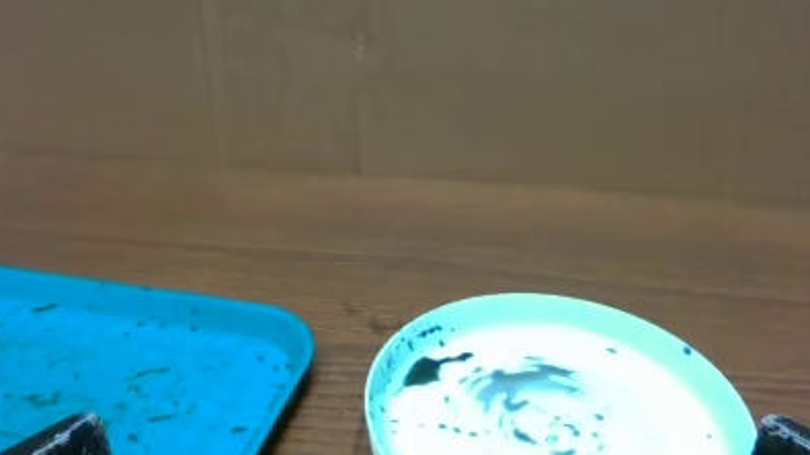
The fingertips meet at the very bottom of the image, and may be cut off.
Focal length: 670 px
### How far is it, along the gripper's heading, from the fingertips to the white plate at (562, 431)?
Approximately 180 mm.

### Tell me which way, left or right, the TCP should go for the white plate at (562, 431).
Right, judging by the image.

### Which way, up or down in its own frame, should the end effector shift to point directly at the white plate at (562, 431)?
Move down.

